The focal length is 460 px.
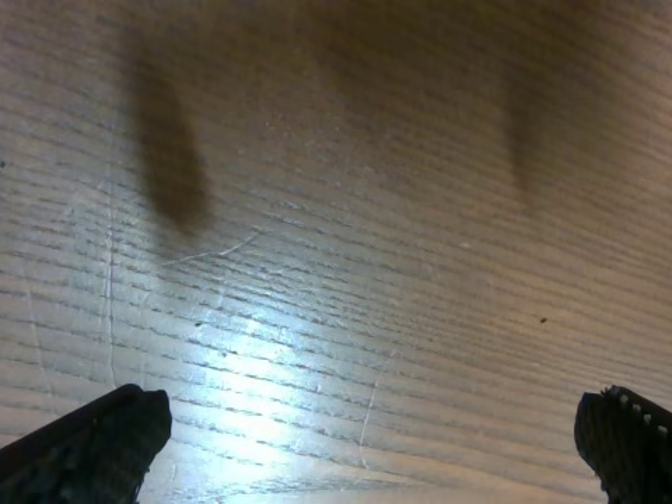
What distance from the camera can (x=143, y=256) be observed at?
133mm

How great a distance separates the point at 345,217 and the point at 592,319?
0.335 feet

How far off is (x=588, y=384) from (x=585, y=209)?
0.242 feet

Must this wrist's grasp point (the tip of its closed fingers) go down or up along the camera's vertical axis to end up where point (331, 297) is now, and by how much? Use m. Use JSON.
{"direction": "up", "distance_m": 0.020}

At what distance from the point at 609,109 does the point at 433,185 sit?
61 mm

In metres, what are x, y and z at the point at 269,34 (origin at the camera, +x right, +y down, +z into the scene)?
(-0.017, -0.055, 0.117)

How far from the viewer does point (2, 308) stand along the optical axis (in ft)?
0.44

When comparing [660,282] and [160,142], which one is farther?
[660,282]

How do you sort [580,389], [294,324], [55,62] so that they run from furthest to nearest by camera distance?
[580,389], [294,324], [55,62]

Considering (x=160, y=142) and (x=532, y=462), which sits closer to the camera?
(x=160, y=142)

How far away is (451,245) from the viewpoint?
0.469 feet

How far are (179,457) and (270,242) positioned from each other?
8.3 centimetres

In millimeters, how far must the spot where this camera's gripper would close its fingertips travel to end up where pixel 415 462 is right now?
94

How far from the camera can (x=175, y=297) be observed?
13.8cm

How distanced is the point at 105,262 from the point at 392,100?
92 mm

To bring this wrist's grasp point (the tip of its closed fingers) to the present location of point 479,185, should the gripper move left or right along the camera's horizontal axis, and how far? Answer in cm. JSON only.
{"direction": "right", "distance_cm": 3.7}

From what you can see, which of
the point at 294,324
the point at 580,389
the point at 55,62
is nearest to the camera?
the point at 55,62

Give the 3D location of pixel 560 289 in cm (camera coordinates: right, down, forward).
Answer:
(7.9, 1.3, 15.4)

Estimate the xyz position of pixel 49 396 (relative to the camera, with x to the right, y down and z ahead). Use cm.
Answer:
(-8.6, 4.4, 14.4)

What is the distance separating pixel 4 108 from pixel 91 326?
2.42 inches

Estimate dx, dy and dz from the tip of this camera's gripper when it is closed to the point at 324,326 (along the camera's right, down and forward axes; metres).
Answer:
(-0.011, -0.010, 0.053)

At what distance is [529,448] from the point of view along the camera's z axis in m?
0.18

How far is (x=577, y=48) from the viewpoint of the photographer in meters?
0.13

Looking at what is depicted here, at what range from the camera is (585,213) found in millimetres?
145

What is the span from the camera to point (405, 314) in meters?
0.15

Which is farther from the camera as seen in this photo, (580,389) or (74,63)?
(580,389)

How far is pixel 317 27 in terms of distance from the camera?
118 mm
